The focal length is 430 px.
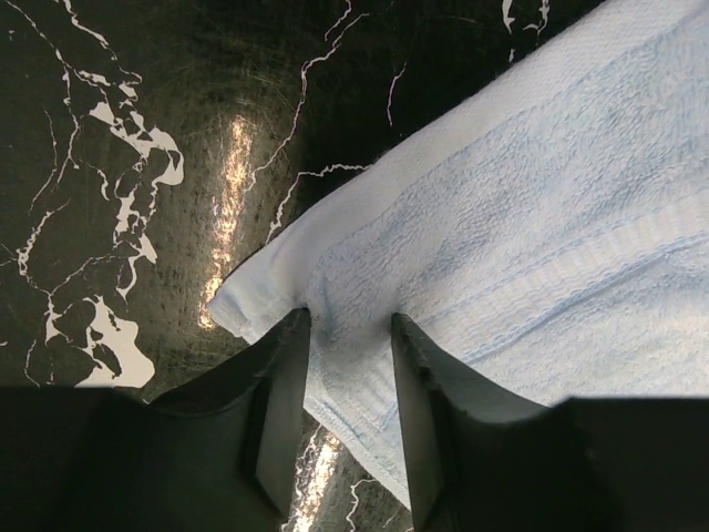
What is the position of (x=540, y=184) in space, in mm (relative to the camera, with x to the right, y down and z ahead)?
(57, -26, 132)

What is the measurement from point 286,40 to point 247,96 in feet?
0.063

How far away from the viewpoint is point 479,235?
0.137 metres

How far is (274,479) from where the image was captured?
7.3cm

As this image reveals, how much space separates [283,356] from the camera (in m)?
0.101

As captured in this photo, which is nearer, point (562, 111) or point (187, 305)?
point (562, 111)

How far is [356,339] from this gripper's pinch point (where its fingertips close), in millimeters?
6

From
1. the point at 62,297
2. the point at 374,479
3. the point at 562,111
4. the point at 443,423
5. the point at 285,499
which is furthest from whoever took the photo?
the point at 374,479

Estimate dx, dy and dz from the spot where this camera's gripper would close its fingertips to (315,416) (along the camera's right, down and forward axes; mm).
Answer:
(-14, 38, 19)

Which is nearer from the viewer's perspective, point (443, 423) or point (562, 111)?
point (443, 423)

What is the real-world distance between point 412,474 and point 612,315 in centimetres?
10.2

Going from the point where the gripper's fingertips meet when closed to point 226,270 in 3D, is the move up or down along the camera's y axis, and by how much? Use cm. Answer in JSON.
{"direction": "up", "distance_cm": 1.9}

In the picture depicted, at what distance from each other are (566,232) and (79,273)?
0.163 meters

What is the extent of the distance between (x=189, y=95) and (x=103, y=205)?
4.6 centimetres

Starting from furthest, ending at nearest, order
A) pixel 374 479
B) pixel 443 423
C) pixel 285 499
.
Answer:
1. pixel 374 479
2. pixel 285 499
3. pixel 443 423

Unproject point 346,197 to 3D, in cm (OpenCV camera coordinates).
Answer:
(-0.3, -2.2, 13.5)

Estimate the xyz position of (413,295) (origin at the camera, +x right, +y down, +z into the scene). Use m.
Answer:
(0.019, 0.009, 0.146)

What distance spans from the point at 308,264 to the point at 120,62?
8.0 centimetres

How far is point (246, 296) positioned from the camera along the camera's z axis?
5.88 inches

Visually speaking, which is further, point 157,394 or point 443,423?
point 157,394

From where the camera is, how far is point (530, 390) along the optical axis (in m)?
0.163

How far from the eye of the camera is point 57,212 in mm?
138

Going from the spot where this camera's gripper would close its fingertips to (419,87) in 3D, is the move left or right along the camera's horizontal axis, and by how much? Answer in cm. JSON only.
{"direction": "right", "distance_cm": 2.0}

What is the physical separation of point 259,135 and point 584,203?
0.103 metres

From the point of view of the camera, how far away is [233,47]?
0.120 m

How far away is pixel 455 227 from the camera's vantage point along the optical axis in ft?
0.448

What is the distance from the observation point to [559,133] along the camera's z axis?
0.127 metres
